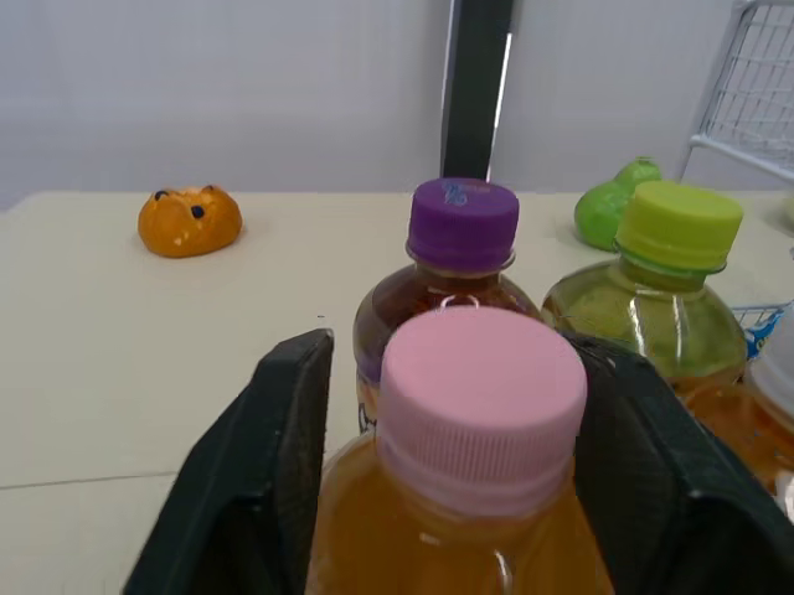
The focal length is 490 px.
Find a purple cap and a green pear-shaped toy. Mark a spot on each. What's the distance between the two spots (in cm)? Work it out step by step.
Purple cap: pixel (464, 220), depth ~ 11.7 cm
Green pear-shaped toy: pixel (599, 210), depth ~ 45.8 cm
Offset across the image ~ 18.3 cm
Depth offset = 45.8 - 11.7 = 34.1 cm
Straight-line distance = sqrt(offset across the image**2 + depth offset**2) = sqrt(18.3**2 + 34.1**2) = 38.7 cm
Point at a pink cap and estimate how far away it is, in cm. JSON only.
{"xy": [484, 387], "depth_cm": 6.5}
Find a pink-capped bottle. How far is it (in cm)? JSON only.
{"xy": [450, 498], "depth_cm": 6.5}
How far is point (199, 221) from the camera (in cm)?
40.7
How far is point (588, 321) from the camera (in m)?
0.14
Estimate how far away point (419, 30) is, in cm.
63.6
